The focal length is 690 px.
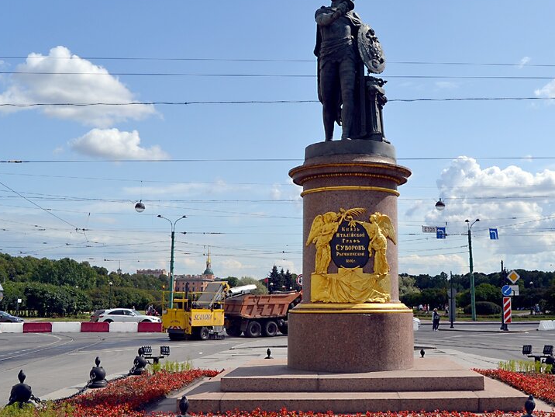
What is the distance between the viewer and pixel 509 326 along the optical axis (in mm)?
48989

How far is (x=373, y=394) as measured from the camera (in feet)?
31.5

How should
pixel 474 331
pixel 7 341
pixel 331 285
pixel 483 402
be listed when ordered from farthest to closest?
pixel 474 331
pixel 7 341
pixel 331 285
pixel 483 402

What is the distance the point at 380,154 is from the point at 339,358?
349 cm

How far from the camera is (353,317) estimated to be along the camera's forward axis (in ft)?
35.4

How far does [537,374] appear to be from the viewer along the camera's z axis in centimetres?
1384

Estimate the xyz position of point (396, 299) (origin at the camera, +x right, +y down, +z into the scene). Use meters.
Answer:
(2.00, 1.52, 11.41)

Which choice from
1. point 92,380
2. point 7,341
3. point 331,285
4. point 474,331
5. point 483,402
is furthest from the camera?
point 474,331

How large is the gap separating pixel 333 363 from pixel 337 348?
0.80 feet

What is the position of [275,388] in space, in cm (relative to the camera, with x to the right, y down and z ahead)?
(-2, 263, 1009)

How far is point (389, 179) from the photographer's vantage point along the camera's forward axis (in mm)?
11761

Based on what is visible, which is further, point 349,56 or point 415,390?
point 349,56

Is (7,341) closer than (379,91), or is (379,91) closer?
(379,91)

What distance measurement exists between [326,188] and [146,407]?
177 inches

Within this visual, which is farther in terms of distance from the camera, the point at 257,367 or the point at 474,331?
the point at 474,331

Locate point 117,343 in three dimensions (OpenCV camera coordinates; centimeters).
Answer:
(-750, 636, 3314)

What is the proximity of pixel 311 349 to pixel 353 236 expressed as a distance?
196cm

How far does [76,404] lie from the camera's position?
35.5 feet

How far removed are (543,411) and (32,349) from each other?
77.9 feet

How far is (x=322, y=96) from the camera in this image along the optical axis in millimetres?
13077

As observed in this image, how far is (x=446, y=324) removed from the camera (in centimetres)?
5384

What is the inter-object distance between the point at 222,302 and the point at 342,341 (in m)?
28.1

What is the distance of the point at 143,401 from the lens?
35.2 ft
